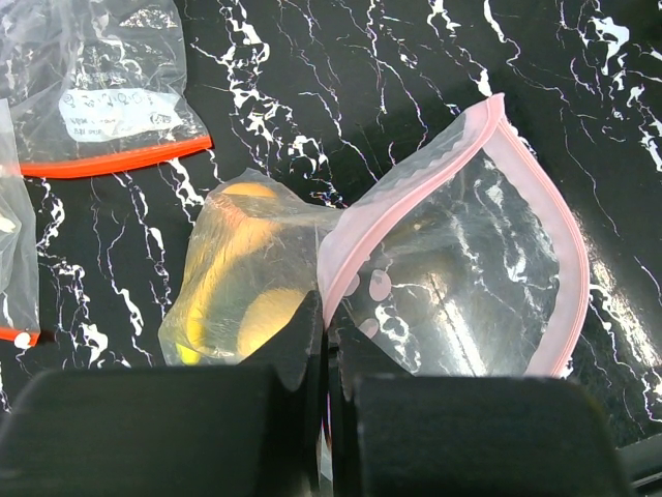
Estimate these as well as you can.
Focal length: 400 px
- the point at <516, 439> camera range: 0.032 m
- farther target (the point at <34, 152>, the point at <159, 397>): the point at <34, 152>
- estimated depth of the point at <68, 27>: 0.444 m
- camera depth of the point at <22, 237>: 0.432 m
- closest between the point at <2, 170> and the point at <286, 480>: the point at <286, 480>
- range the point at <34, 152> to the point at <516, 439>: 0.538 m
